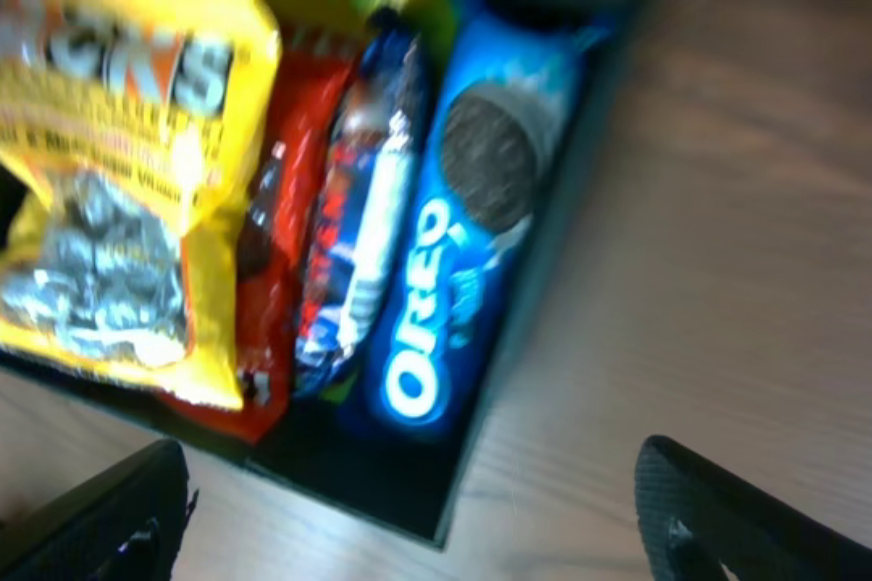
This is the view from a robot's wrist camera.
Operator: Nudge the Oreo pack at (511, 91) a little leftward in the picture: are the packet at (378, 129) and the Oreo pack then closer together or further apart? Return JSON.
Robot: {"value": "closer together"}
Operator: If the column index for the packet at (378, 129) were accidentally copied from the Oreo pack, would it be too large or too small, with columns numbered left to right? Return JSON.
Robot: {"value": "too large"}
